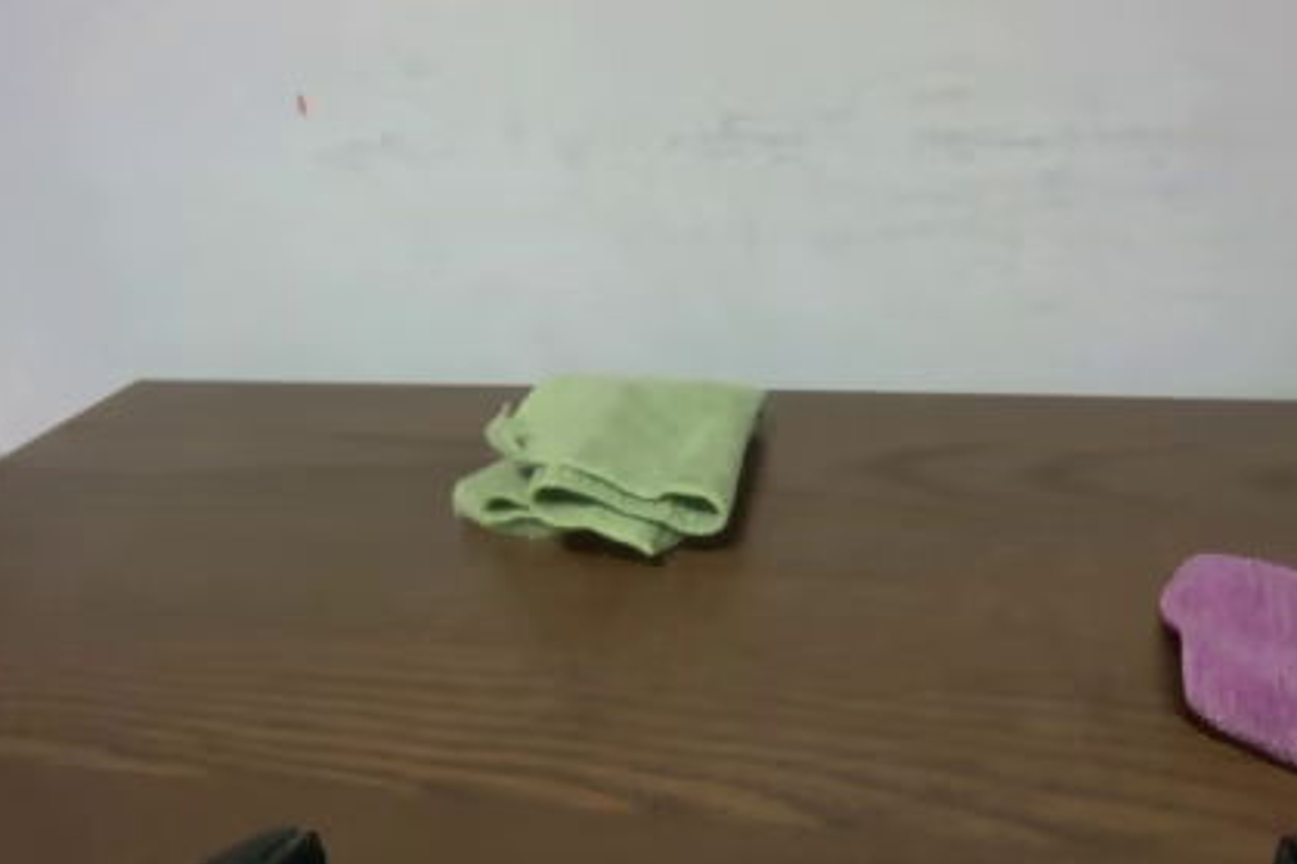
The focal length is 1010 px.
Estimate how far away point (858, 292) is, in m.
0.63
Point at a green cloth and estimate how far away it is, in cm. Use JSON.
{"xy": [623, 447], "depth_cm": 48.3}
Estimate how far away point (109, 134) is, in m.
0.65
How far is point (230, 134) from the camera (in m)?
0.64
